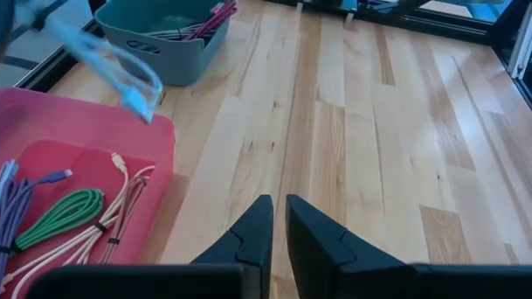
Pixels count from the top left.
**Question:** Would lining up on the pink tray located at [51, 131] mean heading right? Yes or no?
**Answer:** no

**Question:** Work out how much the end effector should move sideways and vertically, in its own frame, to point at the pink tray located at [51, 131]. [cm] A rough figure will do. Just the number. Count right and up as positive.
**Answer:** [-24, -2]

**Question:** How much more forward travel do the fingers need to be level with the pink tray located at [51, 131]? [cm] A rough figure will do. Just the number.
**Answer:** 21

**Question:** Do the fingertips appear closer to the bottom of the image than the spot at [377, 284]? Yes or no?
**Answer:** no

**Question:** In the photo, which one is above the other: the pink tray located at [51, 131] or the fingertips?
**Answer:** the pink tray located at [51, 131]

